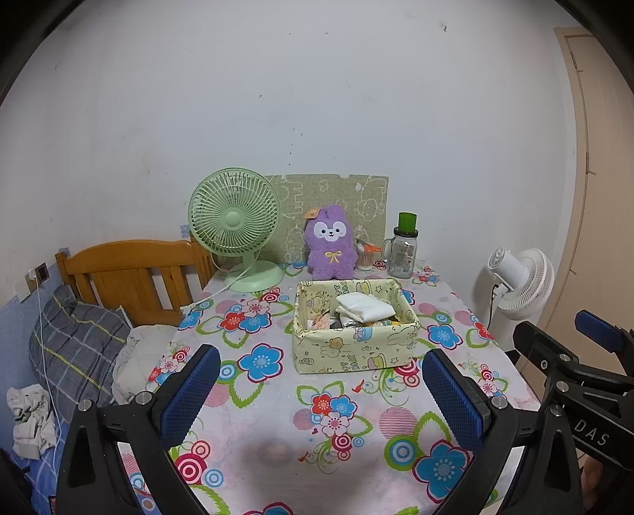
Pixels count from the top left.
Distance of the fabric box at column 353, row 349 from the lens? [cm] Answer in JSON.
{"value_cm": 36}
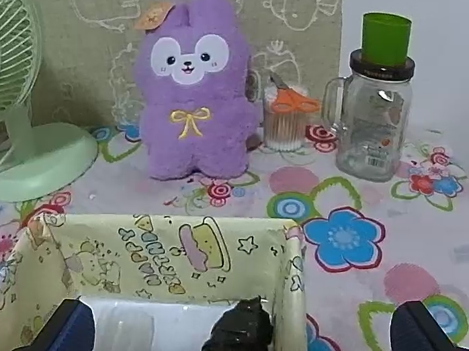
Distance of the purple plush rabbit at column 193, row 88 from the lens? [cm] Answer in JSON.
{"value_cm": 45}
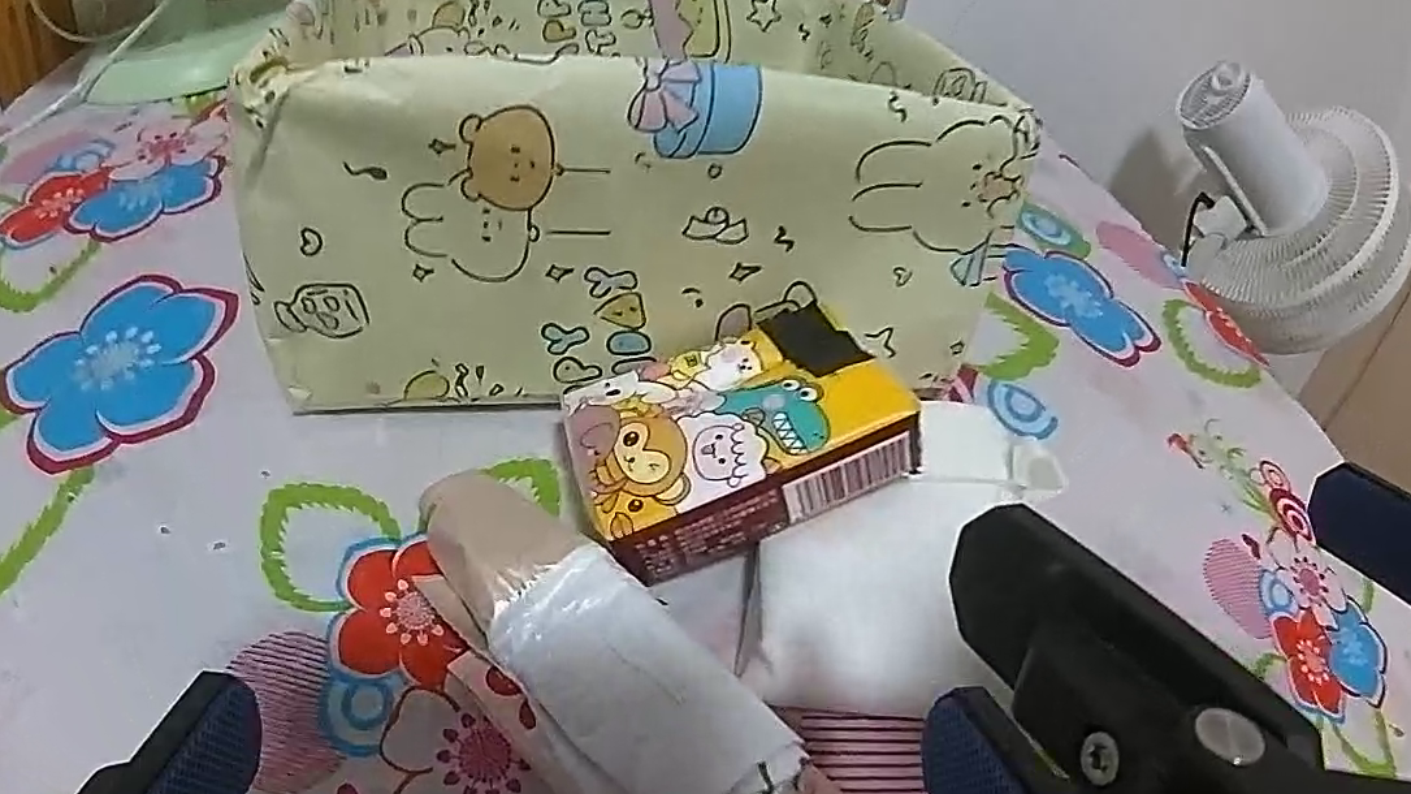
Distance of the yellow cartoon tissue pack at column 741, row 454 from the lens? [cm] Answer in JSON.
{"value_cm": 17}
